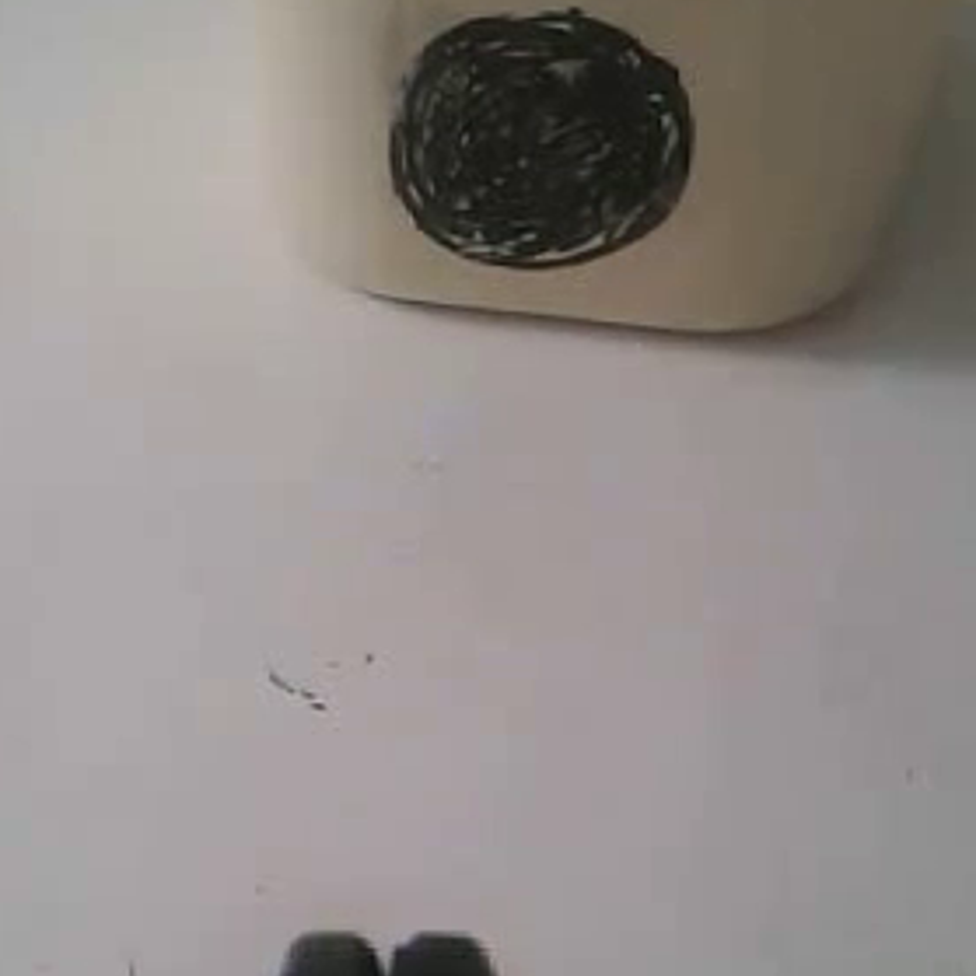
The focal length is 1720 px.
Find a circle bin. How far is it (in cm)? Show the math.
Position in the image: (512, 127)
Edge pixels: (264, 85), (928, 85)
Apparent size = 928 - 264 = 664 px
Real size ~ 14.8 cm
Distance from the camera = focal length * real size / apparent size = 1720 * 14.8 / 664 = 38.3 cm
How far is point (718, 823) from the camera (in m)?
0.309
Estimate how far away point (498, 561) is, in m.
0.363
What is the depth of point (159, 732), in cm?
32.3
